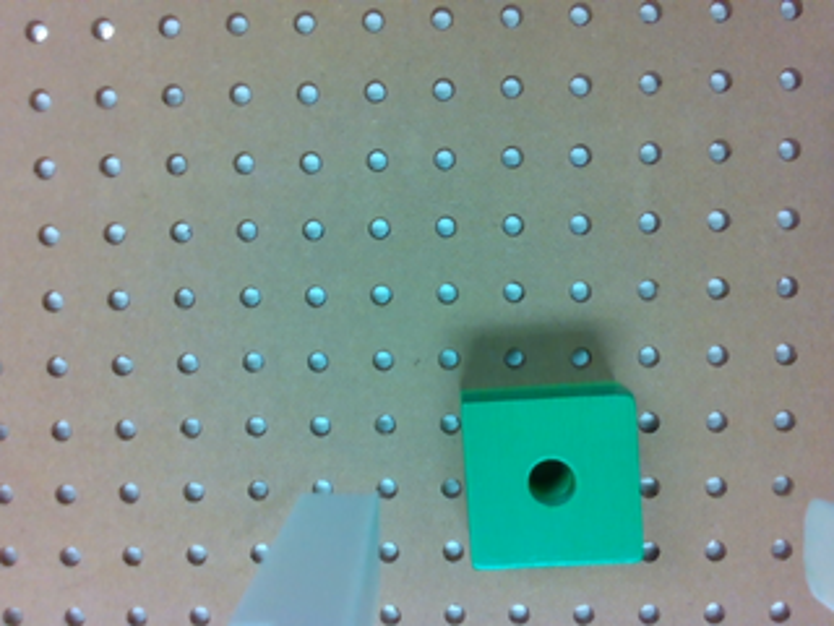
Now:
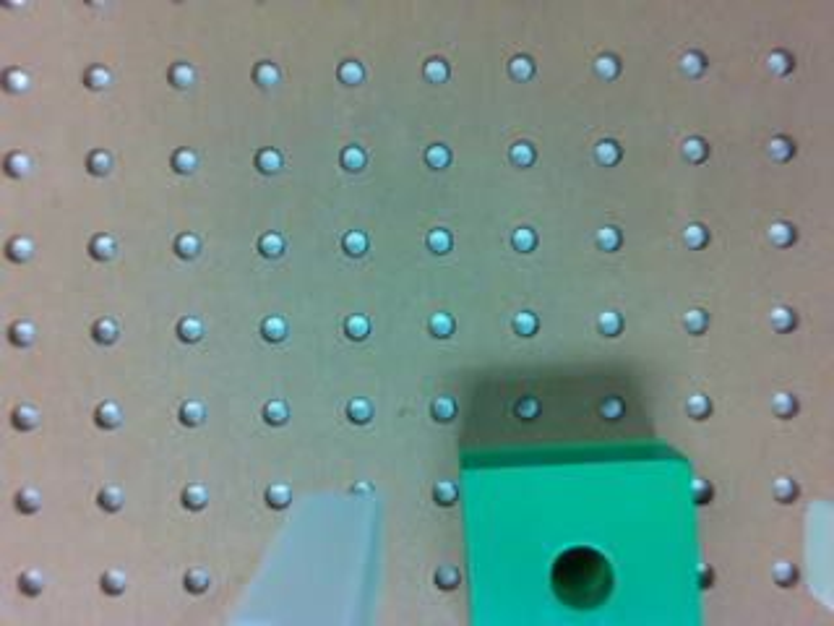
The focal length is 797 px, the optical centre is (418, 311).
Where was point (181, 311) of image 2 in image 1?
[243, 282]
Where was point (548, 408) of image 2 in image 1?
[531, 357]
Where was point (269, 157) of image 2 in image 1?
[311, 160]
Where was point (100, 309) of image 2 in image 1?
[180, 280]
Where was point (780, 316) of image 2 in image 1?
[715, 285]
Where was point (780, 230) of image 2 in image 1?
[716, 217]
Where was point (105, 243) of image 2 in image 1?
[183, 229]
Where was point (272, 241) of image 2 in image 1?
[314, 226]
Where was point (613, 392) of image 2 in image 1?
[582, 345]
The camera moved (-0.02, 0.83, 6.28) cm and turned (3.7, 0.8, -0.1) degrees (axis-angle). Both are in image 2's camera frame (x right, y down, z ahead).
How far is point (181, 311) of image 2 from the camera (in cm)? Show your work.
Match in image 1: (243, 282)
Lens distortion: small
Without the rotation = (243, 282) rotated by (-3.7, -0.8, 0.1) degrees = (231, 333)
Parallax in x = 231 − 181 = 50 px
Pixels from centre = 231 − 418 = -187 px
Depth = (focal length × move right − pixels from centre × move ahead) / parallax = (797 × (-0.02) − (-187) × 6.28) / 50 = (-15.94 − (-1174.36)) / 50 = 1158.42 / 50 = 23.2 cm
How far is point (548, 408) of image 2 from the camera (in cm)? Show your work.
Match in image 1: (531, 357)
Lens distortion: small
Without the rotation = (531, 357) rotated by (-3.7, -0.8, 0.1) degrees = (520, 409)
Parallax in x = 520 − 548 = -28 px
Pixels from centre = 520 − 418 = 102 px
Depth = (focal length × move right − pixels from centre × move ahead) / parallax = (797 × (-0.02) − 102 × 6.28) / (-28) = (-15.94 − 640.56) / (-28) = -656.5 / (-28) = 23.4 cm
